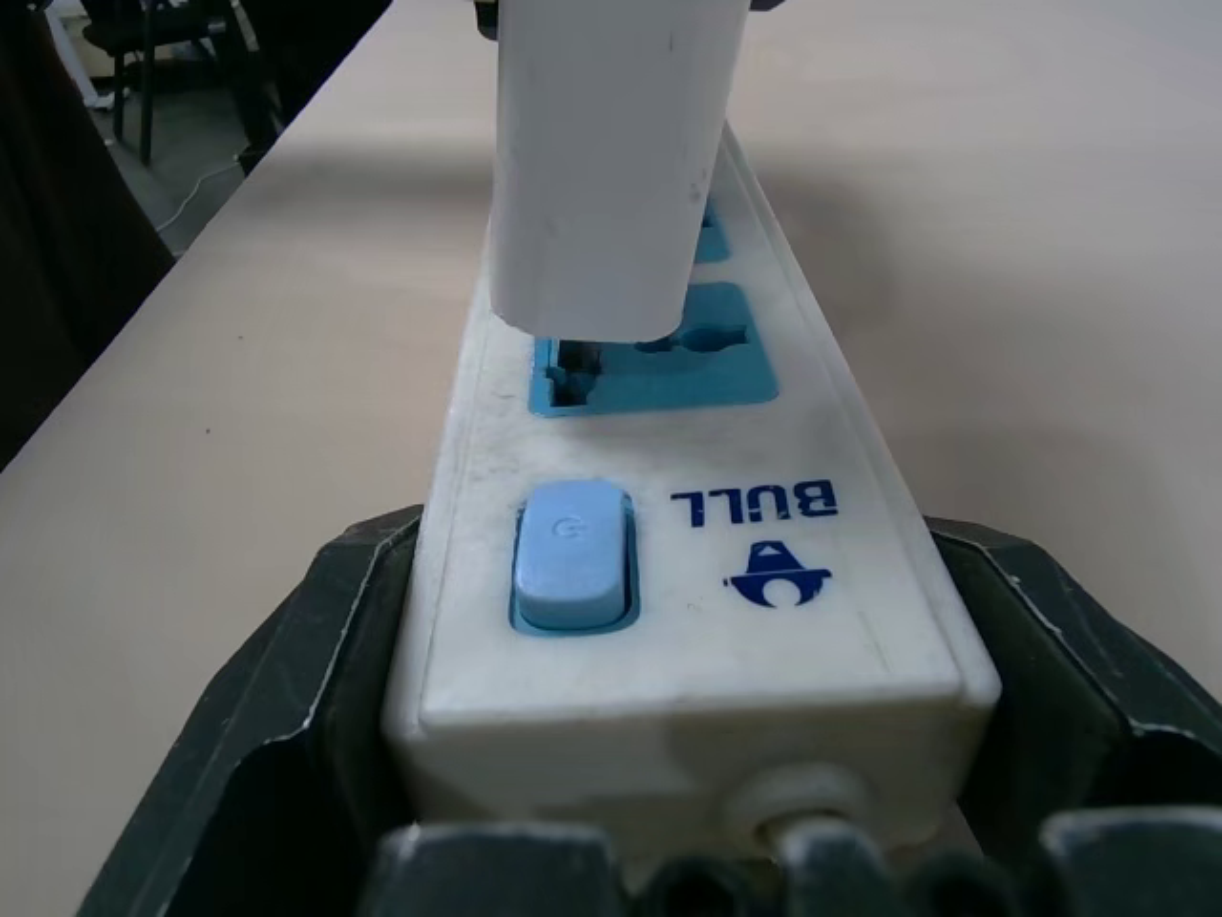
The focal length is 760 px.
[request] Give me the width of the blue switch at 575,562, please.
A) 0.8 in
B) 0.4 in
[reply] B)
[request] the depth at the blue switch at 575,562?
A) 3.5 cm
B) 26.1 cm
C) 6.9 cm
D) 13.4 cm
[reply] C)
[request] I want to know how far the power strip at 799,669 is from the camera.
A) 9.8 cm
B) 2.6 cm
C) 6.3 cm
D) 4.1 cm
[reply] C)
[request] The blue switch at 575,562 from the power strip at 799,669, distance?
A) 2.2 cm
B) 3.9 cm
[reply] A)
